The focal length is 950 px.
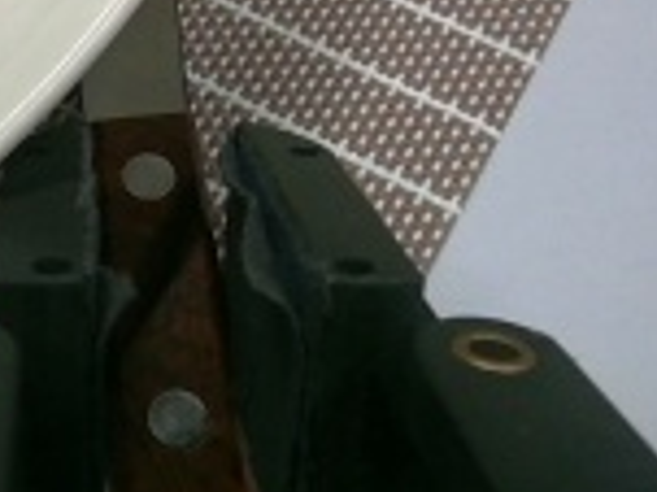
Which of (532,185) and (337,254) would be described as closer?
(337,254)

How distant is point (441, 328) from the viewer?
0.260 feet

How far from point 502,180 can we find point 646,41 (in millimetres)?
31

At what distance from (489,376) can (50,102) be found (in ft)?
0.139

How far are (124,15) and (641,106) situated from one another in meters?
0.075

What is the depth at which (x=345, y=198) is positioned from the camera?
92 millimetres

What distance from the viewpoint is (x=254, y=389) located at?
8.9 cm

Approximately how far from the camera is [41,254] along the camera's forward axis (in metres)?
0.080

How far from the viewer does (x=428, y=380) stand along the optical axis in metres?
0.073

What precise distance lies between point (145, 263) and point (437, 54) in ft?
0.180

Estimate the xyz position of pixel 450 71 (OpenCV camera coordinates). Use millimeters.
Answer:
(15, -23, 130)

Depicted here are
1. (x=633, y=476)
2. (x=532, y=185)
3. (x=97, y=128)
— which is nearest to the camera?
(x=633, y=476)

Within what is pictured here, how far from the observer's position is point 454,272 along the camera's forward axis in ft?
0.385

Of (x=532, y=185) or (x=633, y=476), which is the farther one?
(x=532, y=185)

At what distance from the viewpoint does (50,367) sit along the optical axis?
77mm

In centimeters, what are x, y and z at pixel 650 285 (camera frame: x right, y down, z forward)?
(3.6, 0.5, 12.2)

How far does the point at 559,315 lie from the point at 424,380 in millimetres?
48

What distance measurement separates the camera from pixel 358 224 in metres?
0.088

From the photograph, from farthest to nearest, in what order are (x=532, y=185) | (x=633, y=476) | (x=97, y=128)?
1. (x=532, y=185)
2. (x=97, y=128)
3. (x=633, y=476)

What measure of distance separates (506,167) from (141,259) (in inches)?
2.02

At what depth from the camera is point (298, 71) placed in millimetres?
126

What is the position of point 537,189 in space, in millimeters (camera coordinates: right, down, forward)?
(24, -7, 125)
